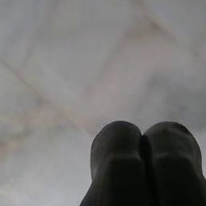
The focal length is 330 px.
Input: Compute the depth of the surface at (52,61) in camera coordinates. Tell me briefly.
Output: Somewhere near 652 millimeters.
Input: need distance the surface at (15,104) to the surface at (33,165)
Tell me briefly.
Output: Straight line: 127 millimeters.
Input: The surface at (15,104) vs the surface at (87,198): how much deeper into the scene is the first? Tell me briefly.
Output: About 601 millimeters.
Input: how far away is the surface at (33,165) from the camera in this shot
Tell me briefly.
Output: I'd estimate 668 millimeters.
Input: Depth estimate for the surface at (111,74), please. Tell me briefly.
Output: The depth is 631 millimeters.
